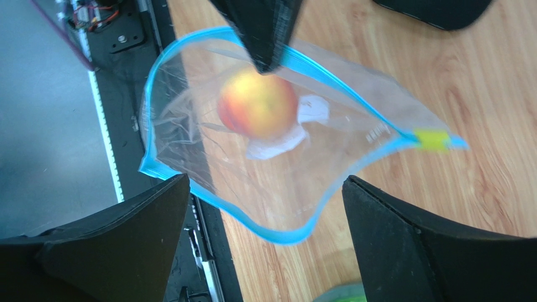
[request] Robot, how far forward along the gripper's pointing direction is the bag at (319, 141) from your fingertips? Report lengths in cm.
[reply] About 17.7 centimeters.
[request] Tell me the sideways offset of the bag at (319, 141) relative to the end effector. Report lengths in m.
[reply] Roughly 0.079 meters to the right for the bag at (319, 141).
